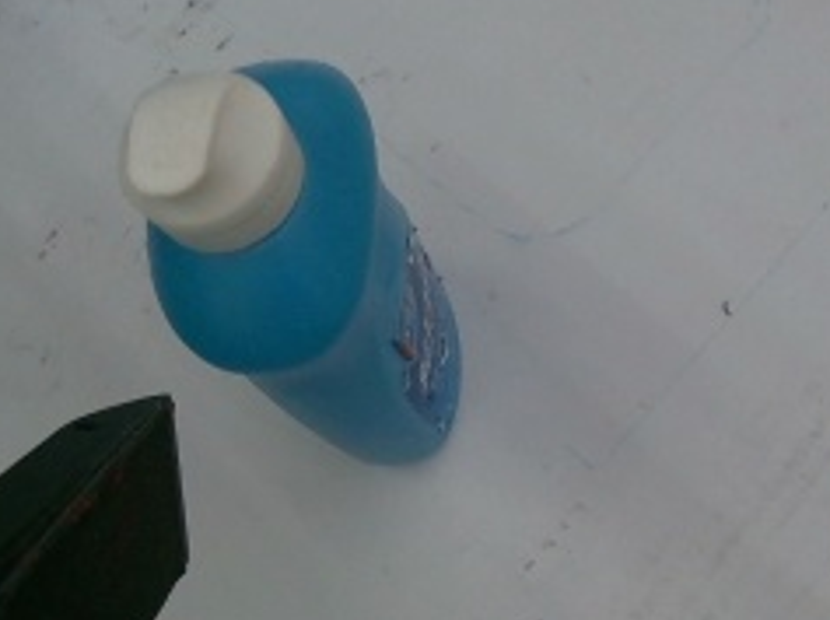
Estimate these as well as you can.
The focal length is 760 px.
Prompt: If this photo were rotated 90 degrees counterclockwise, would the white cap at (215, 166) end up nearer the bottom or top?
Response: bottom

Prompt: Where should a robot be, left or right of the white cap at (215, 166), to pull it away from the side edge of the picture it's nearest?
Response: right

